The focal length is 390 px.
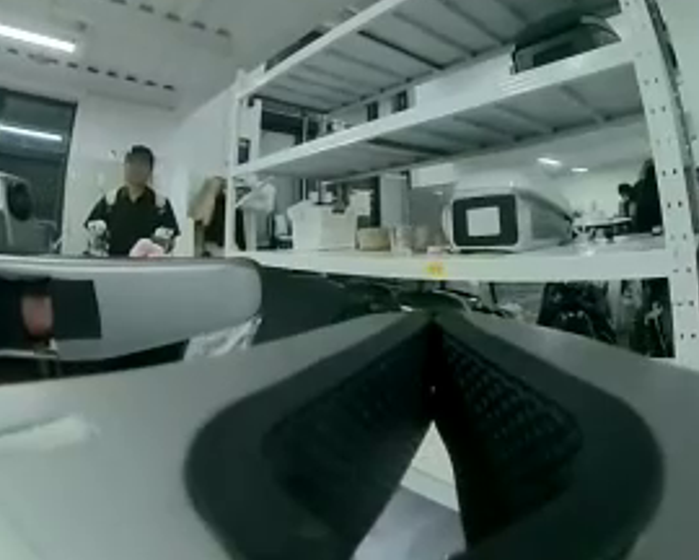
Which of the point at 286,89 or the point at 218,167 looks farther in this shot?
the point at 218,167

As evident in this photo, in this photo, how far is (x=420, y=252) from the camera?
136.9cm

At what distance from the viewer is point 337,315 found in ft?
3.359

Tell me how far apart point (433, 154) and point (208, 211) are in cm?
391.2

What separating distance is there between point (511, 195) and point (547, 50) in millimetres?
420

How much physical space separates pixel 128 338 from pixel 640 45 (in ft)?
2.740

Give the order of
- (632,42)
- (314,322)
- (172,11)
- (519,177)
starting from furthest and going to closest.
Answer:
1. (172,11)
2. (314,322)
3. (519,177)
4. (632,42)

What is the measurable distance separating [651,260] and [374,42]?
4.047ft

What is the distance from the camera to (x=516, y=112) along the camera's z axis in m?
1.004

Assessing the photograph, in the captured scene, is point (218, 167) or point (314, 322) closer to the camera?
point (314, 322)

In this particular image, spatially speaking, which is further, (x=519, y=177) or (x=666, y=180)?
(x=519, y=177)

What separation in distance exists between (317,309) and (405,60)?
3.598ft

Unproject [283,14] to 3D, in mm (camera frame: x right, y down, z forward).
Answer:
(-623, -1994, 2627)

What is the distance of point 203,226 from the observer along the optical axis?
16.016 feet

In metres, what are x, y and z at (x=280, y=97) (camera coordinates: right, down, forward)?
(-0.405, -0.941, 1.976)

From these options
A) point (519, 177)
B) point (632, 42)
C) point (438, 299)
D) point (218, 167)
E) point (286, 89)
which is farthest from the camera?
point (218, 167)

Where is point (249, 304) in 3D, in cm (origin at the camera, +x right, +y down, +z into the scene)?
(-3.7, 1.0, 15.7)

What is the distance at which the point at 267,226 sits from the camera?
558.8 centimetres

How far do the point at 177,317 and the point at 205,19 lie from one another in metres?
3.643

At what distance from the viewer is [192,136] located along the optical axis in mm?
4890

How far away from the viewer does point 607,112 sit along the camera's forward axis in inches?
38.23

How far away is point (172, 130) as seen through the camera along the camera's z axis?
473.3 centimetres

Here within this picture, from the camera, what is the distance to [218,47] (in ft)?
10.465
